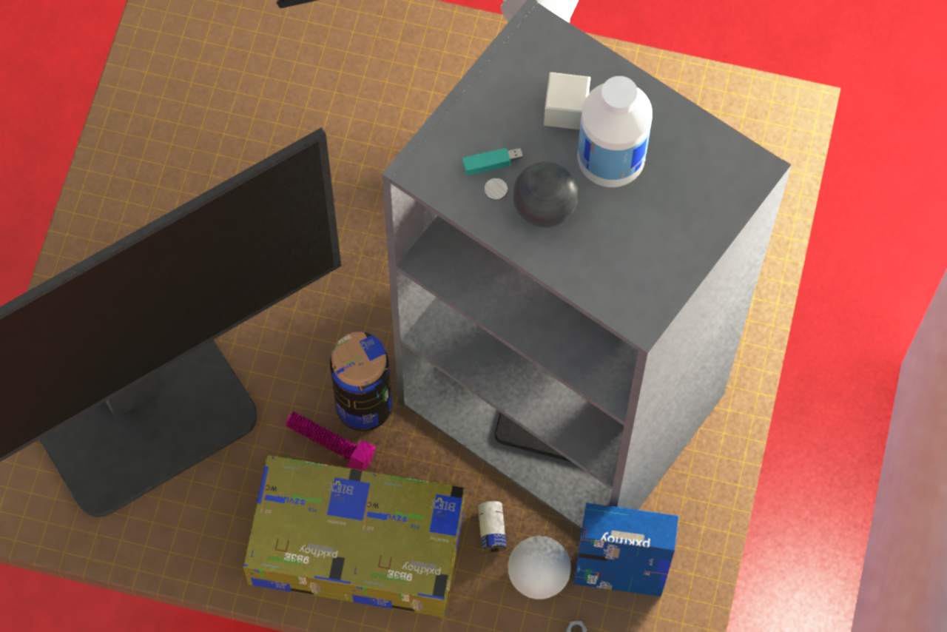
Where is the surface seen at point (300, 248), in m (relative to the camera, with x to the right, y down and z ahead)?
(-0.180, -0.071, 2.474)

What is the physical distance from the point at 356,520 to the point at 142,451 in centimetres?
26.4

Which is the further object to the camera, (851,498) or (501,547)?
(851,498)

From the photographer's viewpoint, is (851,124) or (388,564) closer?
(388,564)

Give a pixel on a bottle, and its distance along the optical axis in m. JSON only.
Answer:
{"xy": [614, 132], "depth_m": 1.990}

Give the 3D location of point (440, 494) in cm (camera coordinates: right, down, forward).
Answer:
(-3.5, 18.9, 250.5)

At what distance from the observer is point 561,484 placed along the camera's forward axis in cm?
257.2

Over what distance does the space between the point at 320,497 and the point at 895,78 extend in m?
1.52

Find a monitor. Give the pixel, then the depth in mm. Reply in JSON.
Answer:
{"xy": [152, 328], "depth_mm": 2430}

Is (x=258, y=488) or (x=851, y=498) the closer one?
(x=258, y=488)

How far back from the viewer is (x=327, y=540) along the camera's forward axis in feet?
8.15

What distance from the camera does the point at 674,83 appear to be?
2769mm

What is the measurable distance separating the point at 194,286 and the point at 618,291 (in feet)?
1.79

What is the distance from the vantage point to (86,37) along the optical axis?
145.07 inches

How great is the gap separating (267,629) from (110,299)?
1.11 meters

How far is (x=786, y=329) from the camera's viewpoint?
265.2 centimetres

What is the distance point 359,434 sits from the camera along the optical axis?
102.46 inches

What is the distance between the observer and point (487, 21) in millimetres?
2799

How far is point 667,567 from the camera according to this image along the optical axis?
2.43 m
